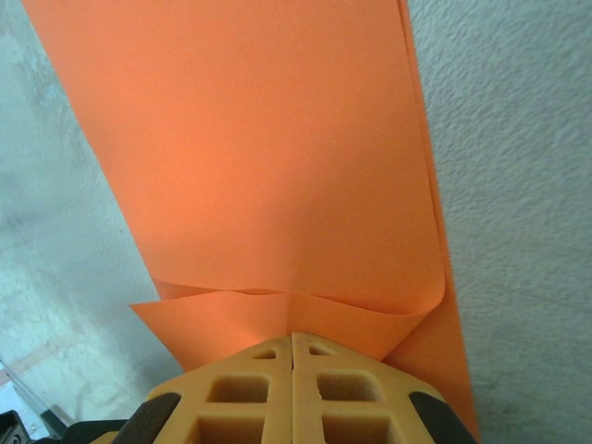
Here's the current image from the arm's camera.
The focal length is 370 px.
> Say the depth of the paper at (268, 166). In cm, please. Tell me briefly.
Looks like 7.5 cm.
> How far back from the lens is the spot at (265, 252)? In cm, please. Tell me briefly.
8.5 cm.
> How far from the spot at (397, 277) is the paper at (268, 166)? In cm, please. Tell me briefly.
Just about 3.3 cm.
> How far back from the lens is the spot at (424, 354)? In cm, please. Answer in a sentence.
It's roughly 6.9 cm from the lens.
